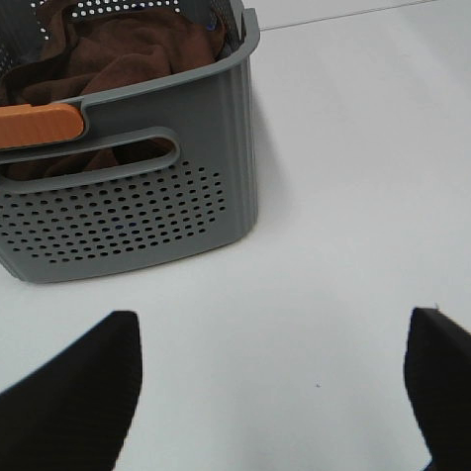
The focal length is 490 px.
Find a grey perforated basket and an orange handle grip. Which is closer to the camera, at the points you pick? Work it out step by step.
Grey perforated basket: pixel (182, 203), depth: about 38.7 cm
Orange handle grip: pixel (13, 126), depth: about 28.3 cm
Comparison: 28.3 < 38.7
Closer: orange handle grip
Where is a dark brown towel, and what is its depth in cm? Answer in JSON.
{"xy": [126, 58], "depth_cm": 42.5}
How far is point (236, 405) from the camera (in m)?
0.362
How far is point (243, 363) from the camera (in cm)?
38.3
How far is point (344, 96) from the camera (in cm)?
60.4
